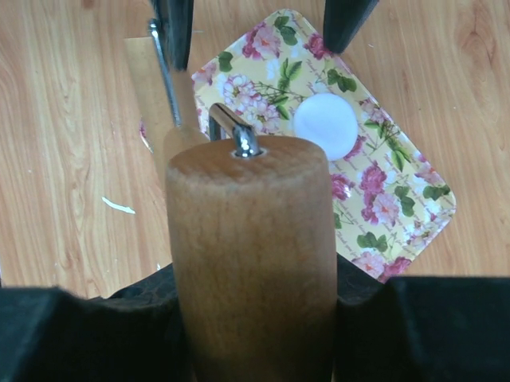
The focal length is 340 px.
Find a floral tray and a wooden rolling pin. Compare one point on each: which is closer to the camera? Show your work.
Floral tray: at (276, 67), depth ~ 36.9 cm
Wooden rolling pin: at (251, 223), depth ~ 6.8 cm
Depths: 6.8 < 36.9
Closer to the camera: wooden rolling pin
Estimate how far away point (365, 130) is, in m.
0.382
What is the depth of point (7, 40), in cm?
32.5
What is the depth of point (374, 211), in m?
0.377
